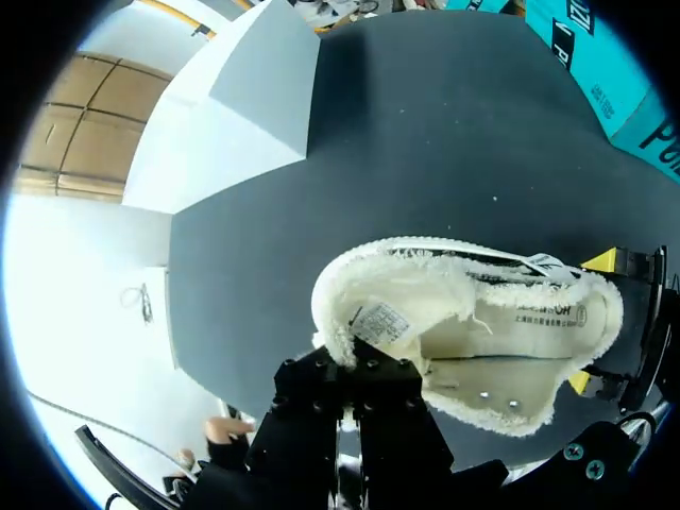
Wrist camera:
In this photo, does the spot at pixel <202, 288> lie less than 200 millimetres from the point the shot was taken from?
No

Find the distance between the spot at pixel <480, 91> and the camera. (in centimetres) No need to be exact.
16 centimetres.

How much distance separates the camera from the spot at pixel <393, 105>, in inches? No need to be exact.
The depth is 8 inches.

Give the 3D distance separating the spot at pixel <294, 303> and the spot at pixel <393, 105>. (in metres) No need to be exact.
Just about 0.24 metres.

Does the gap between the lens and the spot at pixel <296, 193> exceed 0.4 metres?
No

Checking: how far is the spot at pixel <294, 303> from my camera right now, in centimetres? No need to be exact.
It's about 24 centimetres away.

